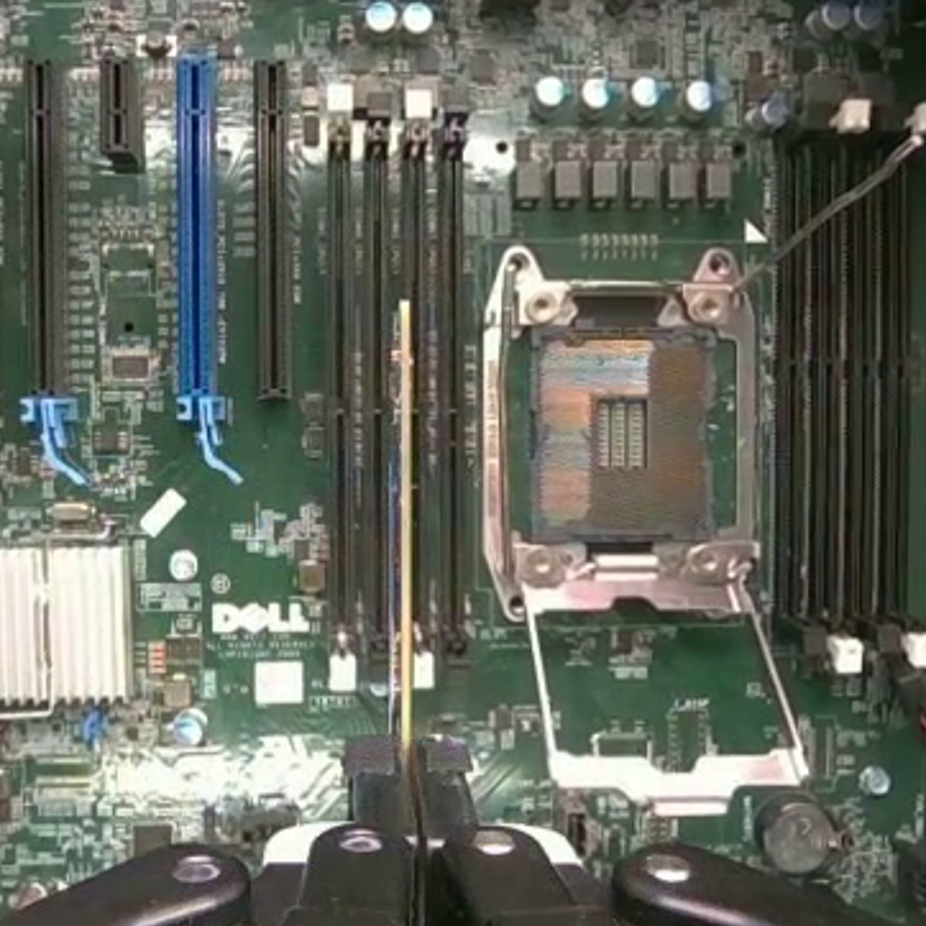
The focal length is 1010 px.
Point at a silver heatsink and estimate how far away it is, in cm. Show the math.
Location: (44, 620)
Edge pixels: (43, 543), (43, 704)
Size in pixels = 704 - 543 = 161 px
Actual size: about 4.4 cm
Depth = focal length * actual size / size in pixels = 1010 * 4.4 / 161 = 27.6 cm
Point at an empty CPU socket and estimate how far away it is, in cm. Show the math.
Location: (617, 436)
Edge pixels: (617, 281), (621, 601)
Size in pixels = sqrt((621 - 617)^2 + (601 - 281)^2) = 320 px
Actual size: about 8.7 cm
Depth = focal length * actual size / size in pixels = 1010 * 8.7 / 320 = 27.5 cm
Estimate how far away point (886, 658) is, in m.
0.277
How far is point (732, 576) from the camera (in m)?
0.276
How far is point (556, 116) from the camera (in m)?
0.277
